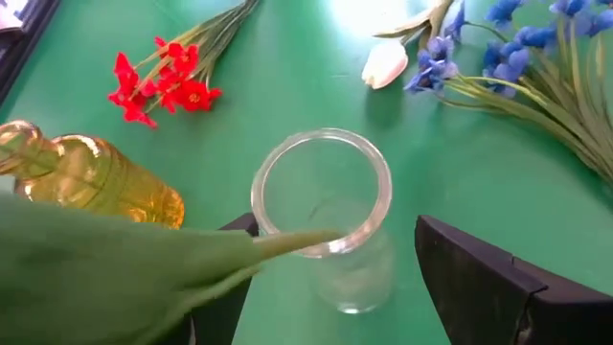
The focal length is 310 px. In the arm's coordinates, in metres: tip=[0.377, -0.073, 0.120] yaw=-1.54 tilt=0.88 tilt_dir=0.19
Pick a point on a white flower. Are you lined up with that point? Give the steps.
White flower: pixel (388, 58)
Where the gripper would land if lowered straight down: (361, 292)
Offset right in the picture ≈ 0.045 m
Offset up in the picture ≈ 0.205 m
Picture right, in the arm's axes = (cos(yaw), sin(yaw)) = (cos(-1.54), sin(-1.54)) = (0.031, -1.000)
Picture up, in the arm's axes = (-sin(yaw), cos(yaw)) = (1.000, 0.031)
Move = offset right × picture right + offset up × picture up = 0.045 × (0.031, -1.000) + 0.205 × (1.000, 0.031) = (0.206, -0.039) m
Target = tip + move = (0.377, -0.073) + (0.206, -0.039) = (0.583, -0.112) m
Length of the move = √(0.206² + (-0.039)²) = 0.210 m
Lined up (within 0.02 m)? 0.210 ≥ 0.02, so no
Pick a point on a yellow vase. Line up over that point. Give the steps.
Yellow vase: pixel (71, 171)
Where the gripper would land if lowered straight down: (361, 292)
Offset right in the picture ≈ -0.168 m
Offset up in the picture ≈ 0.061 m
Picture right, in the arm's axes = (cos(yaw), sin(yaw)) = (cos(-1.54), sin(-1.54)) = (0.031, -1.000)
Picture up, in the arm's axes = (-sin(yaw), cos(yaw)) = (1.000, 0.031)
Move = offset right × picture right + offset up × picture up = -0.168 × (0.031, -1.000) + 0.061 × (1.000, 0.031) = (0.056, 0.170) m
Target = tip + move = (0.377, -0.073) + (0.056, 0.170) = (0.433, 0.097) m
Length of the move = √(0.056² + 0.170²) = 0.179 m
Lined up already (within 0.02 m)? 0.179 ≥ 0.02, so no
